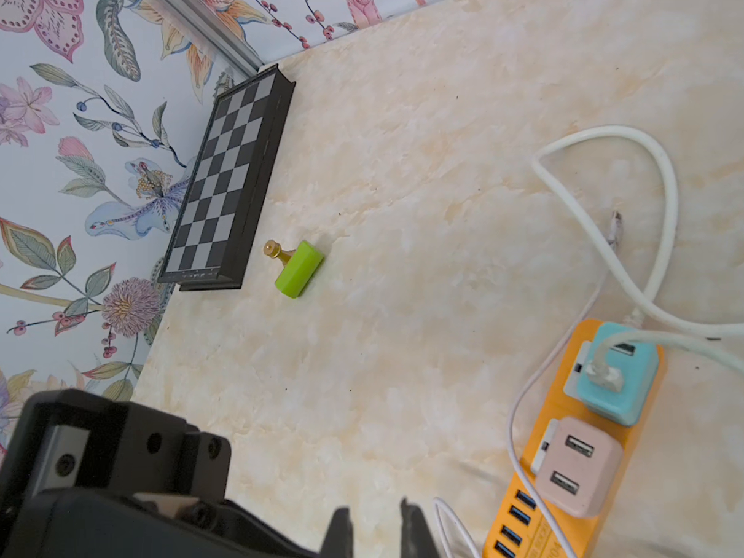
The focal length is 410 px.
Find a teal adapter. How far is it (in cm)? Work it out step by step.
Location: (616, 400)
Endpoints: (602, 415), (629, 343)
Size in pixels = sqrt((629 - 602)^2 + (415 - 343)^2) = 77 px
Real size: about 3.6 cm
Depth = focal length * real size / size in pixels = 410 * 3.6 / 77 = 19.2 cm
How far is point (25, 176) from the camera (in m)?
0.555
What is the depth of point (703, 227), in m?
0.264
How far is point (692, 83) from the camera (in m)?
0.295
